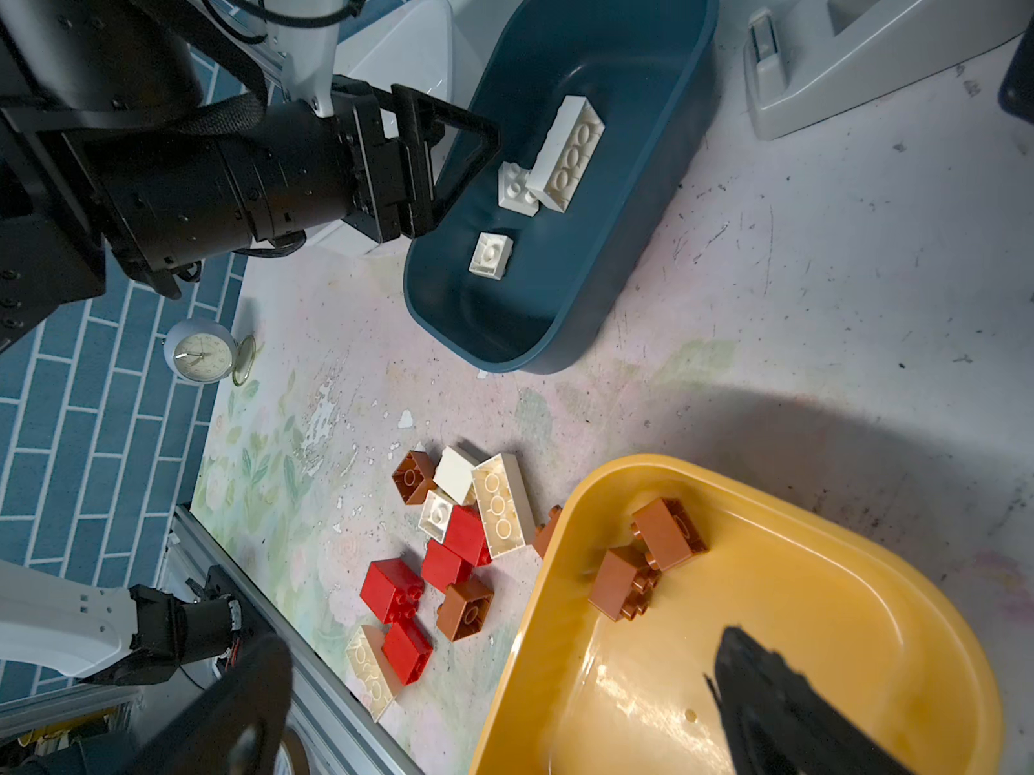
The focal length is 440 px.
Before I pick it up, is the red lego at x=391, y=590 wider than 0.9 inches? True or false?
True
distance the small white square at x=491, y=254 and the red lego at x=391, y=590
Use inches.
Roughly 10.8 inches
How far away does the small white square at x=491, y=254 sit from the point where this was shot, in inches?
Roughly 14.4 inches
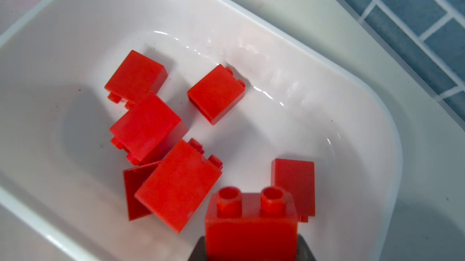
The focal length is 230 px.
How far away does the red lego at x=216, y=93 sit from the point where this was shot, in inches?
Roughly 7.5 inches
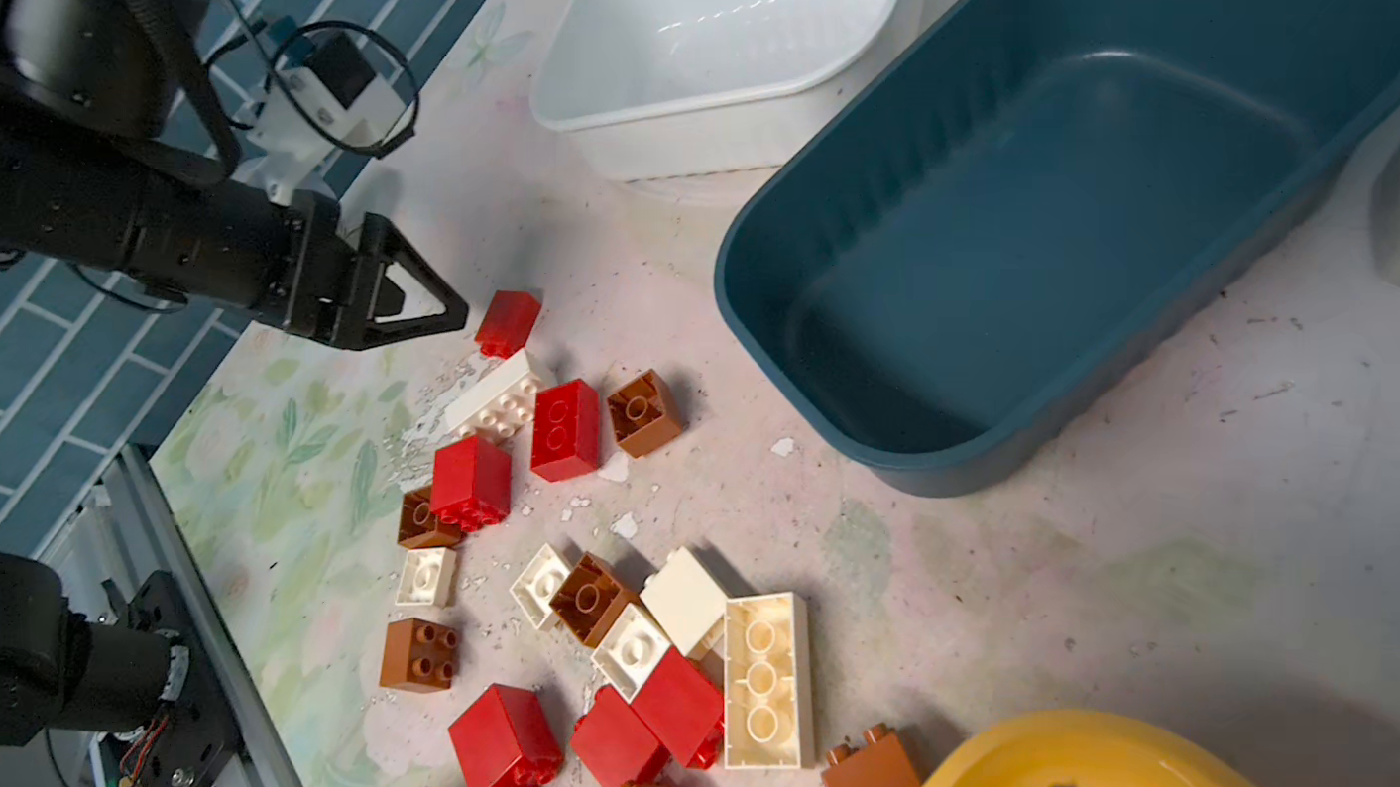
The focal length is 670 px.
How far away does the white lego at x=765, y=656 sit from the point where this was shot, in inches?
Roughly 11.1 inches
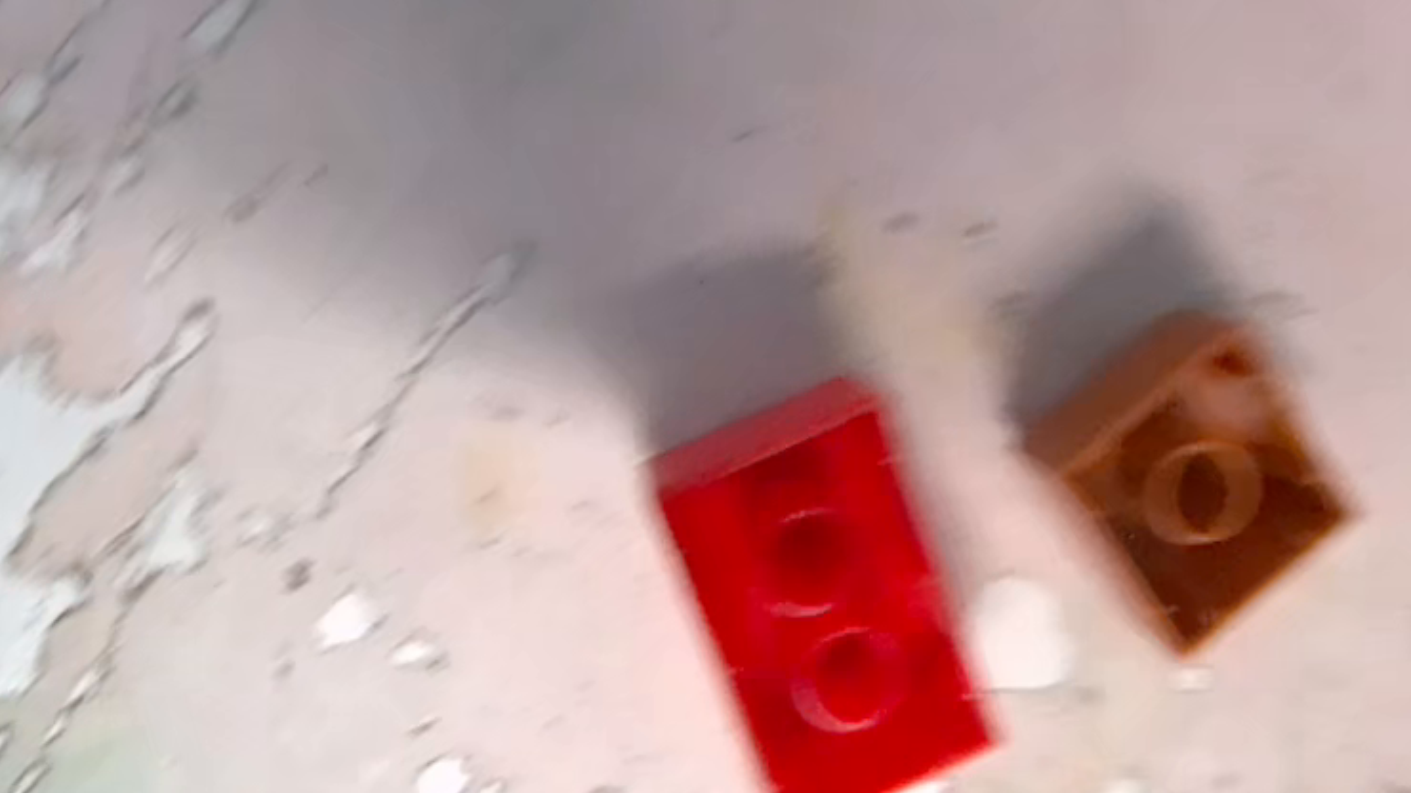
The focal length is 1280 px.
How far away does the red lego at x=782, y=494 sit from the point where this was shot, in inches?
Roughly 6.4 inches
